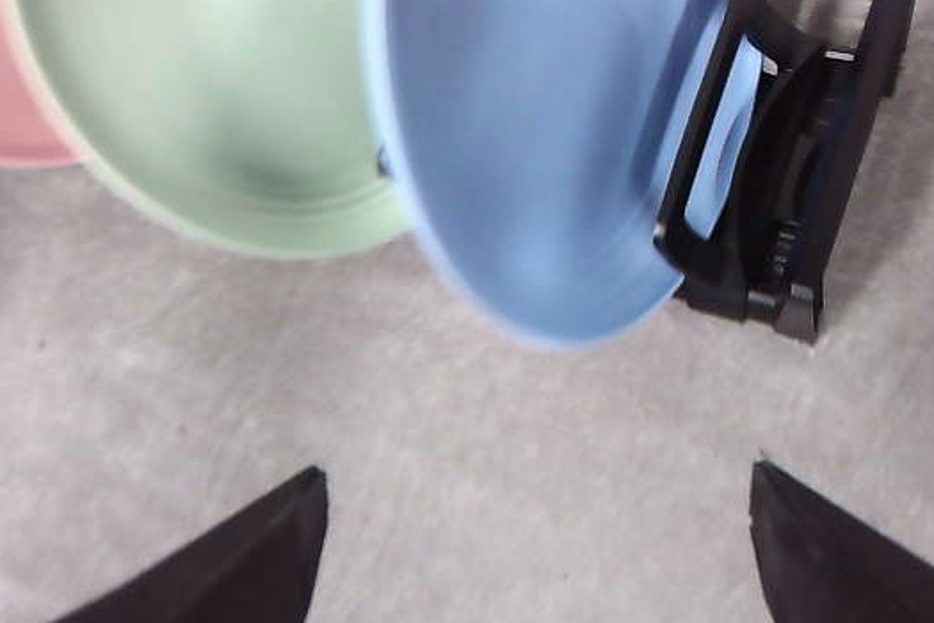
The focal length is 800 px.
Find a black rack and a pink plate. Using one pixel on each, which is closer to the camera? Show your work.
Black rack: pixel (760, 264), depth: about 31.0 cm
Pink plate: pixel (0, 127), depth: about 39.4 cm
Compare the depths: 31.0 < 39.4
Closer: black rack
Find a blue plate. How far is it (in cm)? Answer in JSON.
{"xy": [543, 8], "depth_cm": 23.8}
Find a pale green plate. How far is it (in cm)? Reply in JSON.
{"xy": [184, 8], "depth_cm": 31.4}
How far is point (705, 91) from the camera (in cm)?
26.8
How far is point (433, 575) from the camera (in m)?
0.35
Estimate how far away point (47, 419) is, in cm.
43.1
